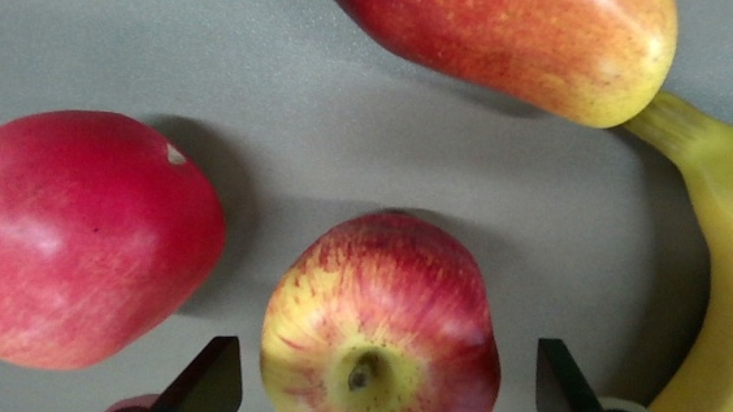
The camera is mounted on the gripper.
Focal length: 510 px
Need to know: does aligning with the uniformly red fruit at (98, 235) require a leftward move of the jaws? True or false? True.
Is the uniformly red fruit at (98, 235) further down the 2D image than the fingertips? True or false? False.
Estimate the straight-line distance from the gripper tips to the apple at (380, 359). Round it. 3 centimetres.
